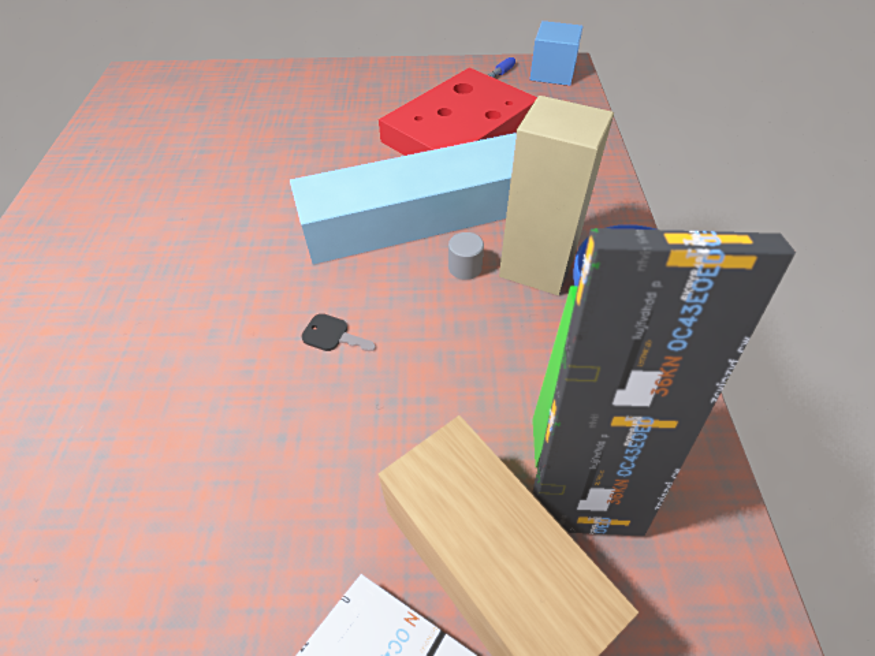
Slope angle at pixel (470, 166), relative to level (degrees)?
0 deg.

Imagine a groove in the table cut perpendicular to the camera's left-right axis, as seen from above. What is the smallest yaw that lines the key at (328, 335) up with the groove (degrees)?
67 deg.

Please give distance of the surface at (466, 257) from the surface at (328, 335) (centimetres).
10.9 centimetres.

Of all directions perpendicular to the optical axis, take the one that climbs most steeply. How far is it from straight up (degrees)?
53 deg.

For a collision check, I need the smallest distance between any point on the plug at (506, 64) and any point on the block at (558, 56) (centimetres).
2.0 centimetres.

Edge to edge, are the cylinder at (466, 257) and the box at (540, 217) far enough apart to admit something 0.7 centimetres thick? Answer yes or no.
Yes.

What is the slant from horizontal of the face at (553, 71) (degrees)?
90 deg.

